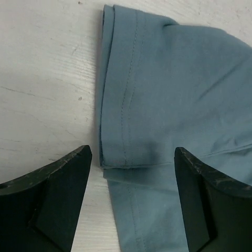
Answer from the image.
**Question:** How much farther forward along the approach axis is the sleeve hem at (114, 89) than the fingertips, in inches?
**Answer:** 1.9 inches

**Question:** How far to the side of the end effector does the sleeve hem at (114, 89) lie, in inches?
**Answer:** 0.6 inches left

